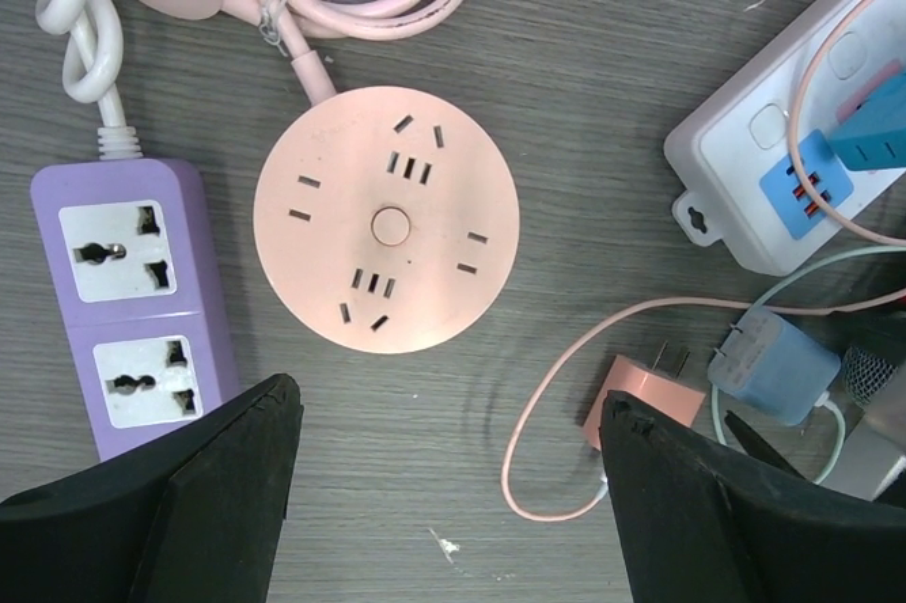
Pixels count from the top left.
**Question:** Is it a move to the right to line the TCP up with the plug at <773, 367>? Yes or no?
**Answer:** yes

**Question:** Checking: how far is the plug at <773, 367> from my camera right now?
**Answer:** Maybe 26.4 centimeters.

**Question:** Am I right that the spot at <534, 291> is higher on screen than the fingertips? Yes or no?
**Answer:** Yes.

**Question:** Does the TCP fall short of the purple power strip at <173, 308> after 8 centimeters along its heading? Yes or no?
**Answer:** no

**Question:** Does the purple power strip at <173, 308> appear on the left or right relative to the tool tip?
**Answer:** left

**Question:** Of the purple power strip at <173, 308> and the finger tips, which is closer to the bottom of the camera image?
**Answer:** The finger tips are nearer the bottom of the camera image than the purple power strip at <173, 308>.

